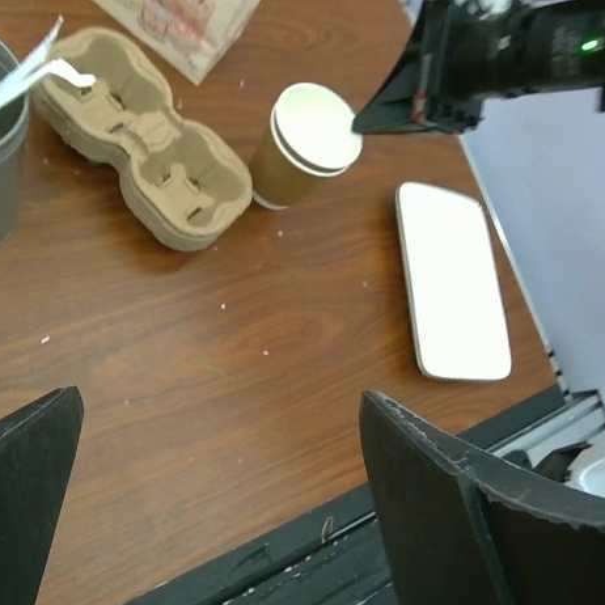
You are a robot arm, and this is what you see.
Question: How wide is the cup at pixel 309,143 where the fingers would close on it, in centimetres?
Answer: About 8.2 centimetres, judging by the image.

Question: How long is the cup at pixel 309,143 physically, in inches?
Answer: 4.7 inches or so.

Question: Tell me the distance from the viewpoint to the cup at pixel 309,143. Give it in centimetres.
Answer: It's roughly 45.8 centimetres from the lens.

